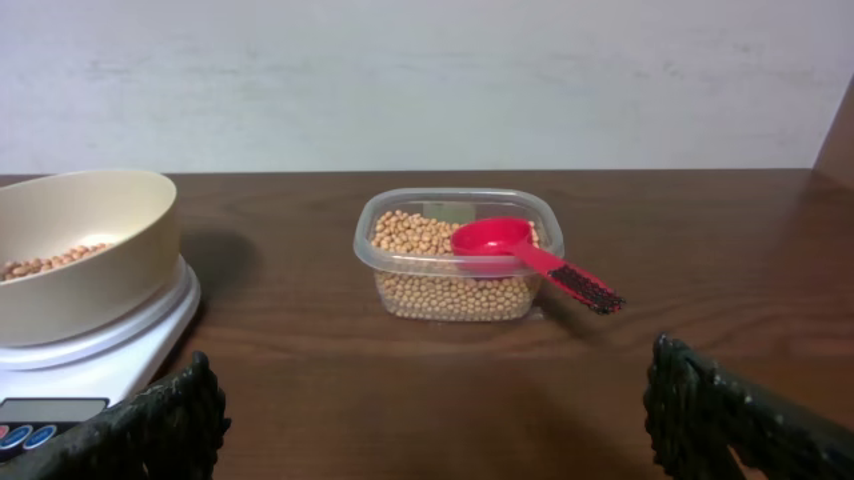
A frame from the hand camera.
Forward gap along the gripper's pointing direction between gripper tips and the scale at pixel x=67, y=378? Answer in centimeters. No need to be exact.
Around 14 cm forward.

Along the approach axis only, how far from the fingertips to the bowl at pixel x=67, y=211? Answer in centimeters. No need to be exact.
About 26 cm along the axis.

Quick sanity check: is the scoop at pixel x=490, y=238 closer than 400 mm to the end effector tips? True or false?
true

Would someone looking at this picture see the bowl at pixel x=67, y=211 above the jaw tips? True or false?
True.

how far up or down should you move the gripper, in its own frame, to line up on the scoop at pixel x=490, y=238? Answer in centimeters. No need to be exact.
It's 7 cm down in the gripper's frame.

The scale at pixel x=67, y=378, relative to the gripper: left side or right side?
I'd say left.

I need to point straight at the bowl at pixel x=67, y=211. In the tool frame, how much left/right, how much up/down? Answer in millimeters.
The in-plane displacement from the gripper axis to the bowl at pixel x=67, y=211 amounts to 301 mm to the left and 58 mm down.

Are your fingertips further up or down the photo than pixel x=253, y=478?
The fingertips are further up in the photo.

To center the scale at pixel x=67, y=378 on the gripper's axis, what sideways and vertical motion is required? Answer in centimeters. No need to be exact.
Move 23 cm to the left and 13 cm down.

